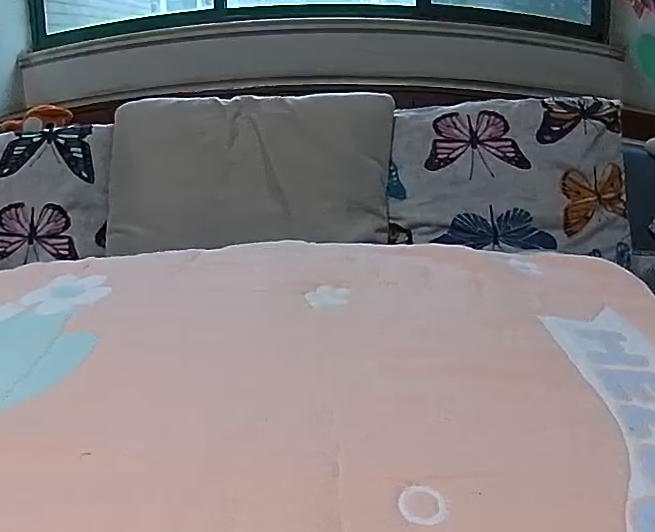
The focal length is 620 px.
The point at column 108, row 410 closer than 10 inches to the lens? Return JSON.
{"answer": false}
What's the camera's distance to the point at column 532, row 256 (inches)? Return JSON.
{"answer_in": 25.8}
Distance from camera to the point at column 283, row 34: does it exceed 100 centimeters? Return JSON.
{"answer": true}
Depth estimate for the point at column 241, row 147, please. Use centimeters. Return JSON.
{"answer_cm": 123.8}
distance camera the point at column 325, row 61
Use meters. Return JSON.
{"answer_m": 1.972}
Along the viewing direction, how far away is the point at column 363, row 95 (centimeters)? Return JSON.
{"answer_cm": 126.5}
